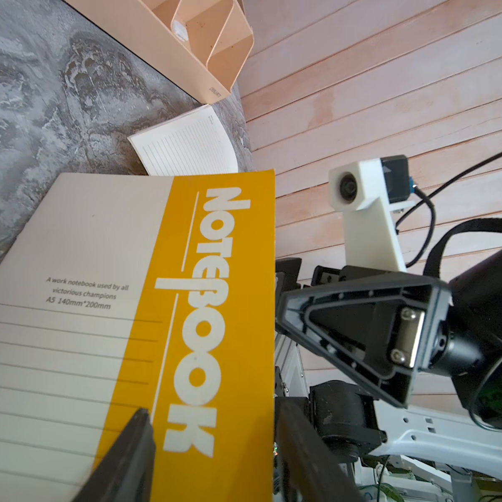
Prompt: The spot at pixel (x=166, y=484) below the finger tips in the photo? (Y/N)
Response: Y

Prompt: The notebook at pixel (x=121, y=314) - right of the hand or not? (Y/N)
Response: N

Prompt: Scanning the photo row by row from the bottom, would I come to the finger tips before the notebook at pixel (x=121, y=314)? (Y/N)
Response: Y

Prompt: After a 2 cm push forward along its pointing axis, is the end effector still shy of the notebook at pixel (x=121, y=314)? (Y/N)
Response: Y

